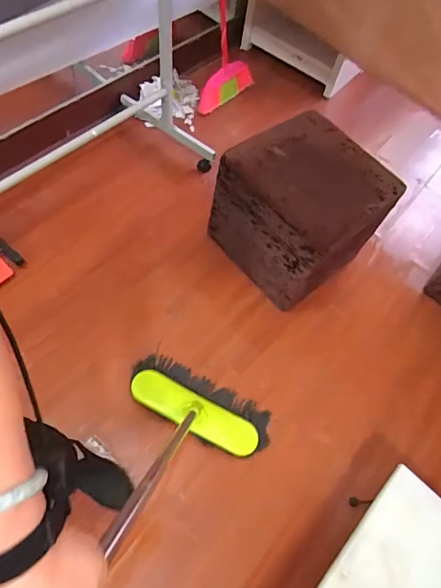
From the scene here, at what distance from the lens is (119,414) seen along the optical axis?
4.056ft

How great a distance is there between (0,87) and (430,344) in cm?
169.1

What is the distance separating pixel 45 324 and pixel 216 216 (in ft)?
2.262

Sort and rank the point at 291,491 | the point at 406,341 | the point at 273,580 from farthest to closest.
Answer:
the point at 406,341, the point at 291,491, the point at 273,580

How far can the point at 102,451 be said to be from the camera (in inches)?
43.02

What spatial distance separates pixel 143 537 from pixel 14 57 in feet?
4.711

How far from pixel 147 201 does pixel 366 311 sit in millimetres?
1156

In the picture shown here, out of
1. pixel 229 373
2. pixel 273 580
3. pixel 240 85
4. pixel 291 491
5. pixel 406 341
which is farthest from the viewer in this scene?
pixel 240 85

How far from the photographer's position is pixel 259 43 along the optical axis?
230.2 centimetres

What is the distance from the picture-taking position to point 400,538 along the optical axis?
0.789 metres

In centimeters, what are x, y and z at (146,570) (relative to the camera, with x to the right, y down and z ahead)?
(-18.8, 70.3, 105.1)

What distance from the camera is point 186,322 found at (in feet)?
4.709

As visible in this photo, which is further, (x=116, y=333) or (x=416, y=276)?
(x=416, y=276)

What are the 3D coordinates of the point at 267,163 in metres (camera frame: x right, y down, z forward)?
(0.151, -0.421, 1.335)

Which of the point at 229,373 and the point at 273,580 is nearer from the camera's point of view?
the point at 273,580

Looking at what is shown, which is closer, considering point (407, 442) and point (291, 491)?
point (291, 491)

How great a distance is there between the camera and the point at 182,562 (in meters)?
1.052

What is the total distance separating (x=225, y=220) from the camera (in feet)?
4.830

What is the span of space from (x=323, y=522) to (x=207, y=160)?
1.370m

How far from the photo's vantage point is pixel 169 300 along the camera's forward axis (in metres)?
1.495

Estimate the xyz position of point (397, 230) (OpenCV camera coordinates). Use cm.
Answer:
(71.5, -25.8, 166.9)

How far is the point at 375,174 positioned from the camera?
4.267ft

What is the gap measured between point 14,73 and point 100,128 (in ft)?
0.970
